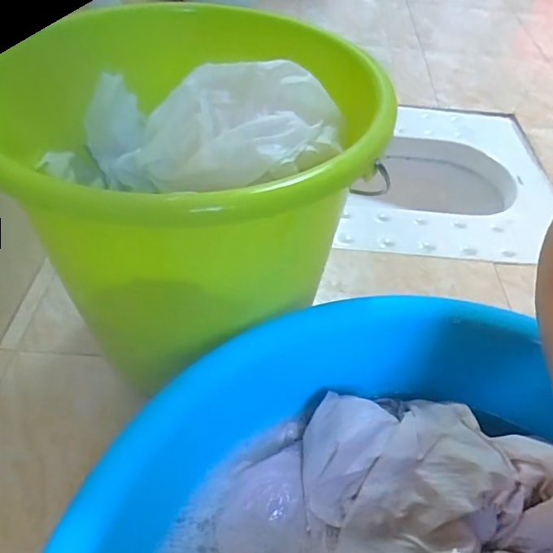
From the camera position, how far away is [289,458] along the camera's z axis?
383 mm

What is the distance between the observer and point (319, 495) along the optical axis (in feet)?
1.199

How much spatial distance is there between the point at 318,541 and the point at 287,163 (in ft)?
0.957

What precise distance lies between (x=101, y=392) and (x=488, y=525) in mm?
376

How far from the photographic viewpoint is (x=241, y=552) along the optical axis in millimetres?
349

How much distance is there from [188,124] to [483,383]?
339 mm

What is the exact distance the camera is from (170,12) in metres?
0.457

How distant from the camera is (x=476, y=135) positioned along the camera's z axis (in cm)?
92.4

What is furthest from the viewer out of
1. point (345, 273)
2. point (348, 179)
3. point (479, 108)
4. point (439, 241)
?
point (479, 108)

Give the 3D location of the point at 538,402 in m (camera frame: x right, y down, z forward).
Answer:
(0.226, 0.108, 0.412)

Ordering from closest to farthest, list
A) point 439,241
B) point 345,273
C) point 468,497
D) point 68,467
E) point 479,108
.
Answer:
1. point 468,497
2. point 68,467
3. point 345,273
4. point 439,241
5. point 479,108

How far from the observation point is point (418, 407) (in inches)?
15.68

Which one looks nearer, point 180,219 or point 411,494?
point 180,219

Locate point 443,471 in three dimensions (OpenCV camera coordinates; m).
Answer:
(0.125, 0.146, 0.357)

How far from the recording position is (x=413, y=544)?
13.94 inches

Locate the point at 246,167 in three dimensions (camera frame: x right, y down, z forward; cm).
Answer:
(-2.4, -8.7, 38.3)

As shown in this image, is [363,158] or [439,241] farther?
[439,241]

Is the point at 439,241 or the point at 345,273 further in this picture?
the point at 439,241

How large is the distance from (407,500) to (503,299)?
37.6 cm

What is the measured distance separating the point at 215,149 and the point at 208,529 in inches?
11.53

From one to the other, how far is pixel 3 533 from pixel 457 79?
1.150 meters

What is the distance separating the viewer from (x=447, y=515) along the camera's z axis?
346 mm

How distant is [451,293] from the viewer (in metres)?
0.652
